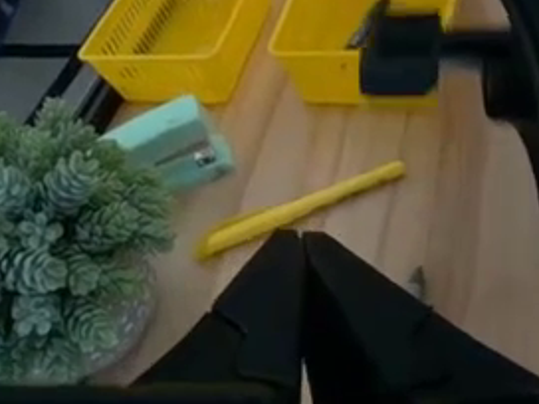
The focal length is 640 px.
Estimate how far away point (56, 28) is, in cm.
226.7
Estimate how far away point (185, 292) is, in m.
0.372
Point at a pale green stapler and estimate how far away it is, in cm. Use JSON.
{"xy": [171, 139], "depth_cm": 40.3}
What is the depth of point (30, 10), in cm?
240.7
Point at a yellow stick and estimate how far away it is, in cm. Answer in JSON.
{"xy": [236, 232], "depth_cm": 38.3}
